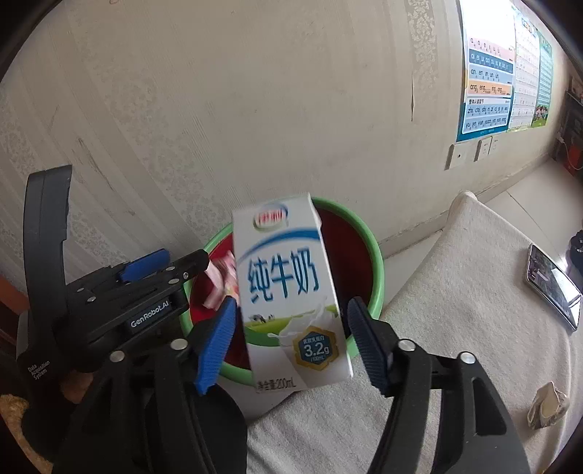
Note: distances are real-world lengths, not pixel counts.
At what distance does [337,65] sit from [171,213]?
1.279 ft

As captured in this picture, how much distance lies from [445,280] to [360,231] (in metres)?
0.12

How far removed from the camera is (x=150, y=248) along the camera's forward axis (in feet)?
1.36

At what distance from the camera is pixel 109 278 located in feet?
0.47

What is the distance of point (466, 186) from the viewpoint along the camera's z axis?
62.4cm

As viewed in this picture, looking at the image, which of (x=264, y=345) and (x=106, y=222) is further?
(x=106, y=222)

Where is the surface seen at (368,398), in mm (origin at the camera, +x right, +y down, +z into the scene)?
(73, 147, 169)

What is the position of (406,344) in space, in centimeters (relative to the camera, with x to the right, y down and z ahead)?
(4.3, 3.7, 7.1)

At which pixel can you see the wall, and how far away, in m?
[255, 109], 0.292 m

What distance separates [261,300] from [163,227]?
366mm

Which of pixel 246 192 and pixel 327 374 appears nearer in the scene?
pixel 327 374

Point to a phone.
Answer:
(554, 284)

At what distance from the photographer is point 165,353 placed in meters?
0.07

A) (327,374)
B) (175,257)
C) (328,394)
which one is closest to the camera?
(327,374)

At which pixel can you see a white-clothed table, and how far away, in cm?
[455, 310], 19.3 cm

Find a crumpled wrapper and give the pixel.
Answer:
(546, 405)

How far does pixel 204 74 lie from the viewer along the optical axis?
0.738 feet

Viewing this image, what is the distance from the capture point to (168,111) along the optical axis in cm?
24.6

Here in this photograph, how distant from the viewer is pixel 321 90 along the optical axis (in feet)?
0.97

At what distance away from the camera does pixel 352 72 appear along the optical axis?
10.97 inches

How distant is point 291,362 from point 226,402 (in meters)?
0.15

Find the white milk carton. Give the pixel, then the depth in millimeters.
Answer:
(291, 295), 117 millimeters
